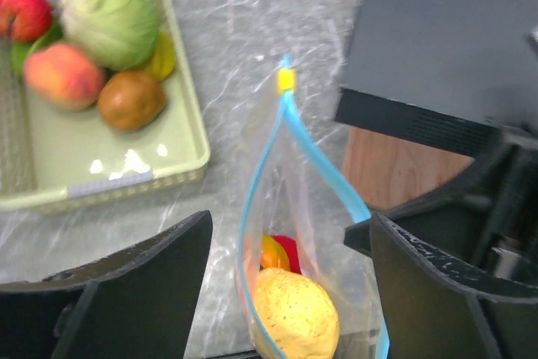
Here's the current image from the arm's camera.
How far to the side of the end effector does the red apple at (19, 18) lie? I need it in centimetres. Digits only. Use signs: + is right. -32.9
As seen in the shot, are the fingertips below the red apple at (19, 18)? yes
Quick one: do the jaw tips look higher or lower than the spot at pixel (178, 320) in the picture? higher
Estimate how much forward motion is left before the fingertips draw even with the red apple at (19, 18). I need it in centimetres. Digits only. 29.9
